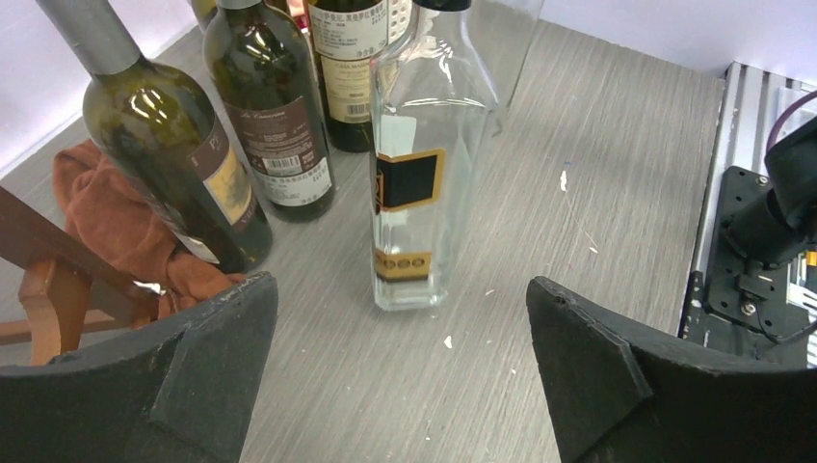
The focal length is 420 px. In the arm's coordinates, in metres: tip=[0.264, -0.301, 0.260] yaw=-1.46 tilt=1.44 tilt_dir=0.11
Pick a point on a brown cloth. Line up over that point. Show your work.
Brown cloth: pixel (112, 221)
Spot straight below the gripper: (402, 407)
Offset right in the picture ≈ -0.269 m
Offset up in the picture ≈ 0.149 m
Picture right, in the arm's axes = (cos(yaw), sin(yaw)) = (cos(-1.46), sin(-1.46)) = (0.111, -0.994)
Picture up, in the arm's axes = (-sin(yaw), cos(yaw)) = (0.994, 0.111)
Move = offset right × picture right + offset up × picture up = -0.269 × (0.111, -0.994) + 0.149 × (0.994, 0.111) = (0.118, 0.284) m
Target = tip + move = (0.264, -0.301) + (0.118, 0.284) = (0.382, -0.017) m
Distance to move = √(0.118² + 0.284²) = 0.308 m
Lined up to begin with (within 0.02 m)? 0.308 ≥ 0.02, so no
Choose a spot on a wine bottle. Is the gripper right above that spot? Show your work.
Wine bottle: pixel (148, 113)
Spot straight below the gripper: (402, 407)
Offset right in the picture ≈ -0.150 m
Offset up in the picture ≈ 0.124 m
Picture right, in the arm's axes = (cos(yaw), sin(yaw)) = (cos(-1.46), sin(-1.46)) = (0.111, -0.994)
Picture up, in the arm's axes = (-sin(yaw), cos(yaw)) = (0.994, 0.111)
Move = offset right × picture right + offset up × picture up = -0.150 × (0.111, -0.994) + 0.124 × (0.994, 0.111) = (0.107, 0.163) m
Target = tip + move = (0.264, -0.301) + (0.107, 0.163) = (0.371, -0.138) m
Distance to move = √(0.107² + 0.163²) = 0.195 m
Lined up (within 0.02 m)? 0.195 ≥ 0.02, so no
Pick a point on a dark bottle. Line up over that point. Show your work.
Dark bottle: pixel (347, 21)
Spot straight below the gripper: (402, 407)
Offset right in the picture ≈ -0.048 m
Offset up in the picture ≈ 0.266 m
Picture right, in the arm's axes = (cos(yaw), sin(yaw)) = (cos(-1.46), sin(-1.46)) = (0.111, -0.994)
Picture up, in the arm's axes = (-sin(yaw), cos(yaw)) = (0.994, 0.111)
Move = offset right × picture right + offset up × picture up = -0.048 × (0.111, -0.994) + 0.266 × (0.994, 0.111) = (0.259, 0.077) m
Target = tip + move = (0.264, -0.301) + (0.259, 0.077) = (0.523, -0.224) m
Distance to move = √(0.259² + 0.077²) = 0.270 m
Lined up to begin with (within 0.02 m)? 0.270 ≥ 0.02, so no
